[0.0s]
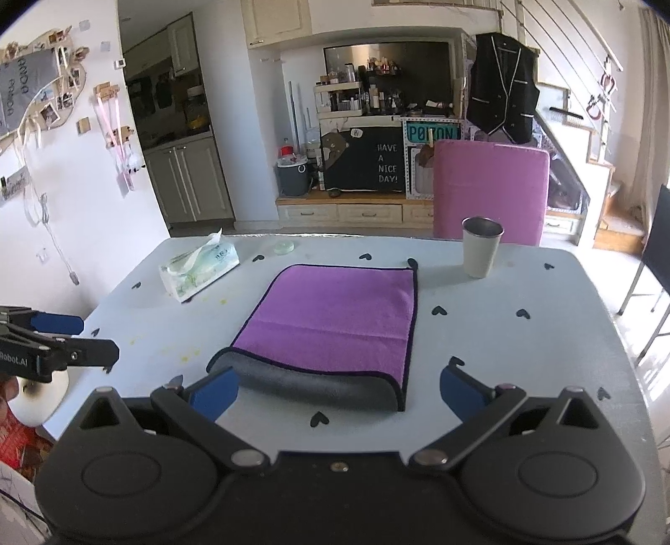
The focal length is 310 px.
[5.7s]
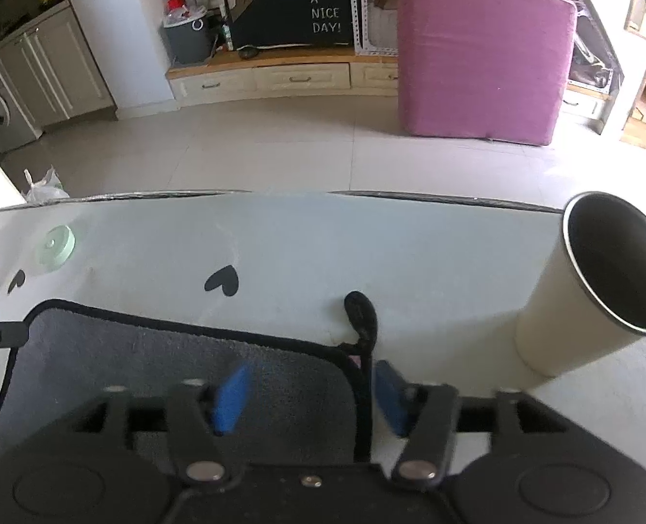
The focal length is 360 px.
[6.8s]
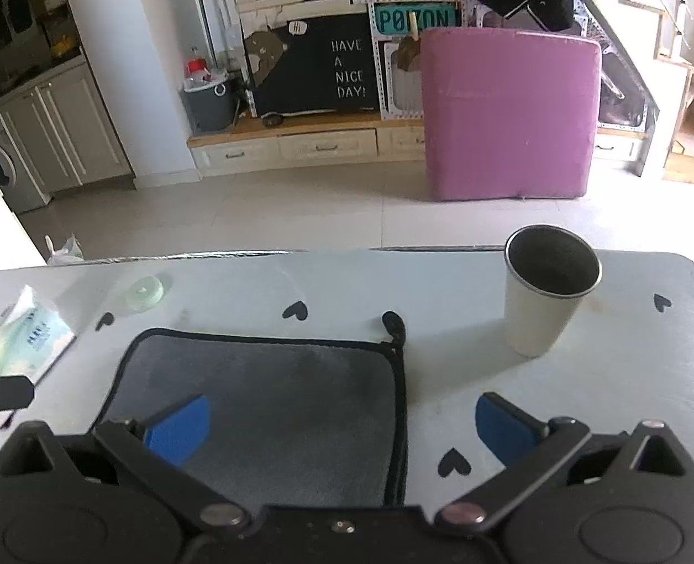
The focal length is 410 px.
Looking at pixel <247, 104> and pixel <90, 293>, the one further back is pixel <247, 104>.
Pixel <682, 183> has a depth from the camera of 171 cm.
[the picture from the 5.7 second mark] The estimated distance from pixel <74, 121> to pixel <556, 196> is 298 cm.
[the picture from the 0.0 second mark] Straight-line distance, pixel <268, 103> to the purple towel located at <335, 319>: 219 cm.
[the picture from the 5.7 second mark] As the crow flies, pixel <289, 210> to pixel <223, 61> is 174 cm.
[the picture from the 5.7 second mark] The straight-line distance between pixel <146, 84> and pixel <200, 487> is 220 cm.
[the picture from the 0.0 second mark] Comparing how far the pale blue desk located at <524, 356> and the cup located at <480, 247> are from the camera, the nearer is the pale blue desk.
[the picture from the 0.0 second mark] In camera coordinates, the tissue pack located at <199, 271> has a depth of 63 cm.
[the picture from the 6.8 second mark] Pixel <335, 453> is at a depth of 31 cm.
